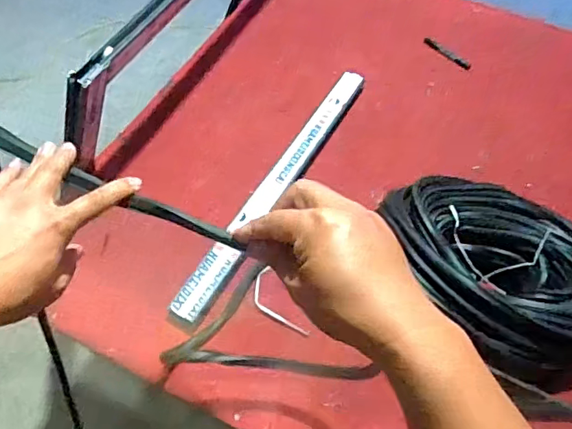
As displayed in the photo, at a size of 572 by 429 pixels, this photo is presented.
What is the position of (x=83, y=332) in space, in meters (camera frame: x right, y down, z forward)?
(-0.322, 0.187, 0.803)

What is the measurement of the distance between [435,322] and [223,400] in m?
0.479

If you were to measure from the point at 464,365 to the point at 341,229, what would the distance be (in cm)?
12.0

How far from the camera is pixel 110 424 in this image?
1.427 metres

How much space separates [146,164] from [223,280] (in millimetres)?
319

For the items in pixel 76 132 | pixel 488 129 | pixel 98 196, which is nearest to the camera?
pixel 98 196

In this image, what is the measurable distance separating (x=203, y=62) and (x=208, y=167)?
1.247ft

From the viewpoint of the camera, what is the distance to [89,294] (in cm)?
82.8

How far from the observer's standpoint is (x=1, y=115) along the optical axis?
2.384 m

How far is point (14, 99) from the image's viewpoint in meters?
2.420

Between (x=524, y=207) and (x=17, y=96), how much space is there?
2358 millimetres

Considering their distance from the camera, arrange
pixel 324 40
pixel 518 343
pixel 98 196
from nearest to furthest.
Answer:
pixel 98 196, pixel 518 343, pixel 324 40

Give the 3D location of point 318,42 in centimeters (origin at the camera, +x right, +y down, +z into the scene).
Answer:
(8.5, -45.8, 138.3)

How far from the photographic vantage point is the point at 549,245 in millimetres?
871

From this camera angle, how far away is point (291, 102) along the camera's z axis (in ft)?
3.616

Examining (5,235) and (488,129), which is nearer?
(5,235)

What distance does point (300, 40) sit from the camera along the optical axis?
4.506 ft

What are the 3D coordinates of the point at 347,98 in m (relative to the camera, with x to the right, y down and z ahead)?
(0.130, -0.246, 1.109)

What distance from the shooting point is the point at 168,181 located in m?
0.983

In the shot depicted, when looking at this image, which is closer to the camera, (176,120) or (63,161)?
(63,161)

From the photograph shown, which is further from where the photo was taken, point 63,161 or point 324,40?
point 324,40

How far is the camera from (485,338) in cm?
72.1

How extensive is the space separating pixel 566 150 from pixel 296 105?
2.923 feet
